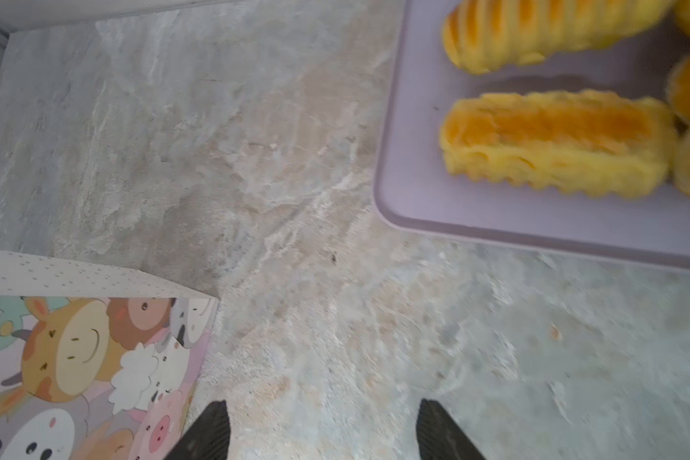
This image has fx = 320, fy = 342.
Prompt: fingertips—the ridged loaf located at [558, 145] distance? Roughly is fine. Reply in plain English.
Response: Estimated at 23cm.

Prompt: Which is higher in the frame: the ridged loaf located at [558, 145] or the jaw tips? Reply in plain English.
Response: The ridged loaf located at [558, 145] is higher in the frame.

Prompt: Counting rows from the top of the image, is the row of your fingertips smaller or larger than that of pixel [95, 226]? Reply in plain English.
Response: The row number is larger for the fingertips.

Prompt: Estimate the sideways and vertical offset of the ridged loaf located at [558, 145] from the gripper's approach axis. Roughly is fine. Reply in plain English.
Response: You'd move 16cm right and 4cm up.

